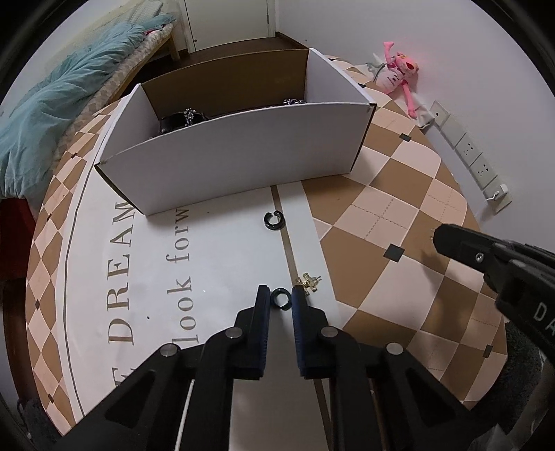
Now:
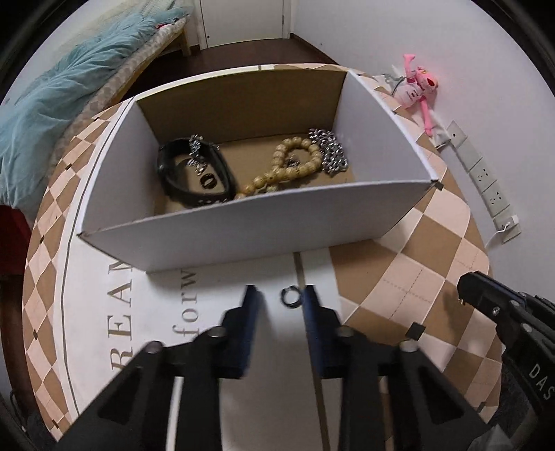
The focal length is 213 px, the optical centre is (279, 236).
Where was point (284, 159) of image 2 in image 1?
hidden
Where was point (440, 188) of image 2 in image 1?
[406, 139]
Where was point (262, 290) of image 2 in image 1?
[244, 215]
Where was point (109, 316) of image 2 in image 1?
[110, 260]
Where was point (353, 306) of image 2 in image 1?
[327, 226]
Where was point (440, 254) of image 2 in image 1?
[410, 189]
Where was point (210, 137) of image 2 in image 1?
[201, 111]
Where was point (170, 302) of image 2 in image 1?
[165, 236]
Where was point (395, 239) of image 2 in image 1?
[363, 175]
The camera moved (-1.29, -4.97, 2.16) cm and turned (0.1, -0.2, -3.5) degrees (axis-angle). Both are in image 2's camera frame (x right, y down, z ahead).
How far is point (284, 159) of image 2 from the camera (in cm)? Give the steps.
Match in image 1: hidden, so can't triangulate
Depth by eye ≈ 16.7 cm
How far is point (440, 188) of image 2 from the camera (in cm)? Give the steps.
Match in image 1: (406, 139)
Lens distortion: too large to triangulate
Depth by eye ≈ 16.7 cm
